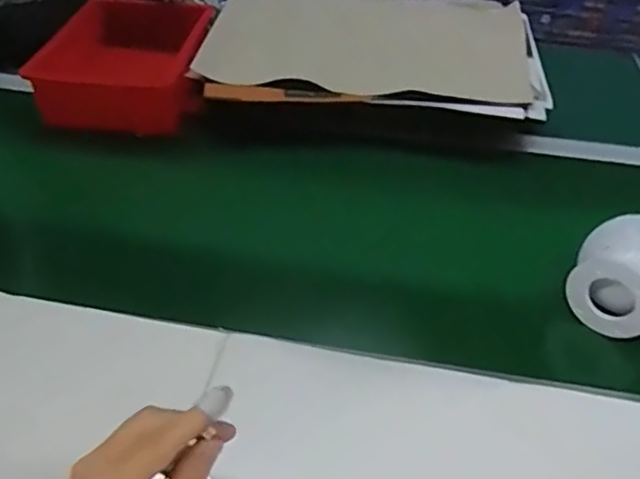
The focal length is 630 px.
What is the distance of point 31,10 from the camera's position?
1019 mm

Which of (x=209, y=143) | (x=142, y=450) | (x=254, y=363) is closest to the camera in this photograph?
(x=142, y=450)

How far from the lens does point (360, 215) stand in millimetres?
731

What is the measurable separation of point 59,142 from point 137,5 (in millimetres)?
292

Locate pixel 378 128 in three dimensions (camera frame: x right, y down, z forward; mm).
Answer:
(83, -159, 914)

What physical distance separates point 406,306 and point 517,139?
0.344 m

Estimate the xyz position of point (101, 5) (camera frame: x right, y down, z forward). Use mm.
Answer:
(-340, -363, 984)

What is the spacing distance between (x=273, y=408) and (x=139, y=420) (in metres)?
0.240

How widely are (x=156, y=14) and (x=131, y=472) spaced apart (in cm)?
87.0

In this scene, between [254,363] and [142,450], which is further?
[254,363]

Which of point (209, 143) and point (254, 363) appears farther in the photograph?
point (209, 143)

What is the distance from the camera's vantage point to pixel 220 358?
23.05 inches

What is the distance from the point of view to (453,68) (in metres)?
1.079

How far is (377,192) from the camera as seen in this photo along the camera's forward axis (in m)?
0.754

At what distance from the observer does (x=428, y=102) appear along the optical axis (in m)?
0.879

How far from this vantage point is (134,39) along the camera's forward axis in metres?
1.045

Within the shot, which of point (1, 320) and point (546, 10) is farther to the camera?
point (546, 10)

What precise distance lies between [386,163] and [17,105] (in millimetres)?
532

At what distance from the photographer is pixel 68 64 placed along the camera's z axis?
0.844m

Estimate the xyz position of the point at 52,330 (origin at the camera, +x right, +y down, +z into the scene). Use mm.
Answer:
(-254, 87, 594)

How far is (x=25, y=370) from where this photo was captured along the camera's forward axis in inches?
22.30

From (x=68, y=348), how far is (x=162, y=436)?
0.293 metres

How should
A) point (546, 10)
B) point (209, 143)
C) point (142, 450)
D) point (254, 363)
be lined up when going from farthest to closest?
point (546, 10)
point (209, 143)
point (254, 363)
point (142, 450)
